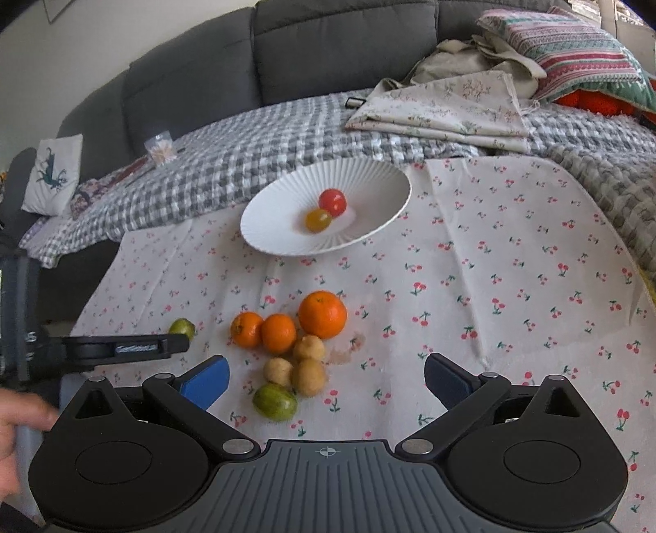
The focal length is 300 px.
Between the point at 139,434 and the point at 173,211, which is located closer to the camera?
the point at 139,434

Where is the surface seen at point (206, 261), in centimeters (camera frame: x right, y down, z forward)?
(-16.9, -3.0, 40.2)

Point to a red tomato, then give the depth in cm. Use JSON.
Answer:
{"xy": [332, 201], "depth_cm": 36.7}

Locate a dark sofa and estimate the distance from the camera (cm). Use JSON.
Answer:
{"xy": [328, 44], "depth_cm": 69.4}

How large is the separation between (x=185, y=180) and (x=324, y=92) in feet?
1.72

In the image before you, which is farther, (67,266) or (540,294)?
(67,266)

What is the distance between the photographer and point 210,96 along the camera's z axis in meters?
0.83

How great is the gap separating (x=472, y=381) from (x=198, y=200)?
0.52 metres

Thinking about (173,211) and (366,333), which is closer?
(366,333)

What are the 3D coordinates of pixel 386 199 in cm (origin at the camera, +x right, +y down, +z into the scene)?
(7.0, -10.2, 35.5)

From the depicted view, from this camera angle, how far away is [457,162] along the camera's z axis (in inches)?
15.01

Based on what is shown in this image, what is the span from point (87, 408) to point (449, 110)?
0.60m

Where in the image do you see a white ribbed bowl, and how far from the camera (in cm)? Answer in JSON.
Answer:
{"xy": [287, 197], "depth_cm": 41.6}

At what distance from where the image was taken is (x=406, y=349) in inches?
9.35

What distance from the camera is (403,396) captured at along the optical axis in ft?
0.69

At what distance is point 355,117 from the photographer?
0.45m

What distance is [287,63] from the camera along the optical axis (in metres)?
0.75

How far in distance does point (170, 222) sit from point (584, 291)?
628 millimetres

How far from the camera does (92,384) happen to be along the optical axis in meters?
0.07

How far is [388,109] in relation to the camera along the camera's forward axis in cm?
48.2
